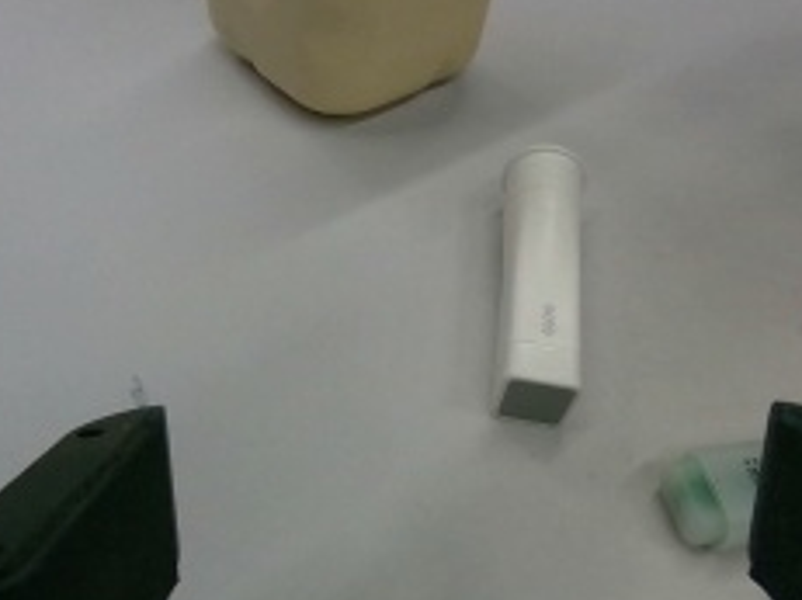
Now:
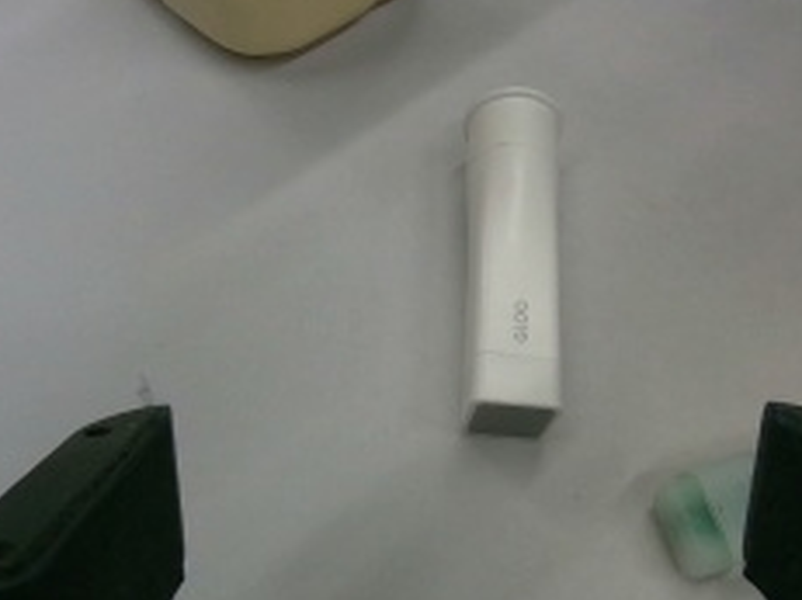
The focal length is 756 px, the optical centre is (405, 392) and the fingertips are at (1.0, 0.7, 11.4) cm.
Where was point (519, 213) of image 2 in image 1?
[549, 237]
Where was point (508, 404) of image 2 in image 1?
[536, 382]
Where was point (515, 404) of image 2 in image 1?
[542, 382]
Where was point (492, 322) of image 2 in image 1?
[523, 318]
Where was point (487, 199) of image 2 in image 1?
[522, 227]
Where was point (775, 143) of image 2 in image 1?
[766, 215]
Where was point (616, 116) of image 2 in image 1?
[631, 183]
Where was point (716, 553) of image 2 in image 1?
[714, 521]
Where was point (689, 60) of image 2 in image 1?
[693, 145]
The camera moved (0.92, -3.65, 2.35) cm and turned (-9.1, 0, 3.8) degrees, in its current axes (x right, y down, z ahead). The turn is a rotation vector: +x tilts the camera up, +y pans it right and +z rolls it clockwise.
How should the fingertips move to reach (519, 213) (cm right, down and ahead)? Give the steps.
Match in image 1: (549, 237)
Lens distortion: small
Corrected for the turn = (549, 237) rotated by (9.1, 0, -3.8) degrees = (541, 97)
Shift in y = 97 - 213 = -116 px
Pixels from centre = 97 - 392 = -295 px
Depth = (focal length * move down - pixels from centre * move ahead) / shift = (756 * (-3.65) - (-295) * 2.35) / (-116) = (-2759.4 - (-693.25)) / (-116) = -2066.15 / (-116) = 17.8 cm
Right of the camera = (x - centre x) * depth / focal length = (519 - 405) * 17.8 / 756 = 2.7 cm
Down from the camera = (y - centre y) * depth / focal length = (213 - 392) * 17.8 / 756 = -4.2 cm
From the fingertips = (right, down, depth) - fingertips = (2.7, -4.2, 17.8) - (1.0, 0.7, 11.4) = (1.7, -4.9, 6.4) cm
Between the fingers? no
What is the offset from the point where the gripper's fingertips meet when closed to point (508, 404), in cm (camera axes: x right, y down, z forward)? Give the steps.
Match in image 1: (536, 382)
Lens distortion: small
Corrected for the turn = (536, 382) rotated by (9.1, 0, -3.8) degrees = (533, 252)
Shift in y = 252 - 404 = -152 px
Pixels from centre = 252 - 392 = -140 px
Depth = (focal length * move down - pixels from centre * move ahead) / shift = (756 * (-3.65) - (-140) * 2.35) / (-152) = (-2759.4 - (-329)) / (-152) = -2430.4 / (-152) = 16.0 cm
Right of the camera = (x - centre x) * depth / focal length = (508 - 405) * 16.0 / 756 = 2.2 cm
Down from the camera = (y - centre y) * depth / focal length = (404 - 392) * 16.0 / 756 = 0.3 cm
From the fingertips = (right, down, depth) - fingertips = (2.2, 0.3, 16.0) - (1.0, 0.7, 11.4) = (1.2, -0.4, 4.6) cm
Between the fingers? no
